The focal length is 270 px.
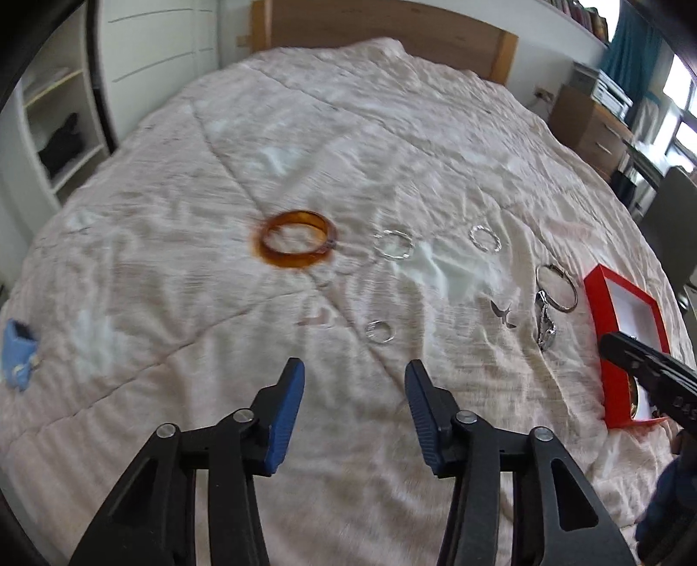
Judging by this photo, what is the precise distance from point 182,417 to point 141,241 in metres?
0.196

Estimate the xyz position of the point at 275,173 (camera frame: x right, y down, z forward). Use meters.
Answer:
(-0.101, -0.158, 0.309)

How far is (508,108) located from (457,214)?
100.9cm

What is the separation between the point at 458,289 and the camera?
230 mm

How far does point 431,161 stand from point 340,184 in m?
0.167

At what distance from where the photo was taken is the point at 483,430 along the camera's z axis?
0.066 m

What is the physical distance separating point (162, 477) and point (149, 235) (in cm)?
27.8

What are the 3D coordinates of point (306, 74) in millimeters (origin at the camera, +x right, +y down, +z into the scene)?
(-165, -759, 674)

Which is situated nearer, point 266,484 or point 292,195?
point 266,484

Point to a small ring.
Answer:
(380, 331)

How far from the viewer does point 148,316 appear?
0.181 metres

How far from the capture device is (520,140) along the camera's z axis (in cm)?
58.6

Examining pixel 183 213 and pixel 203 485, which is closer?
pixel 203 485

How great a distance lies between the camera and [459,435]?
6.8cm

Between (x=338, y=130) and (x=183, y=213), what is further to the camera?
(x=338, y=130)

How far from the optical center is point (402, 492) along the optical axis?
0.145 metres

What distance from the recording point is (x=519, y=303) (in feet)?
0.745

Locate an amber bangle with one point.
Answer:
(295, 240)

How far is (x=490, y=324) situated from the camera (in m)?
0.212
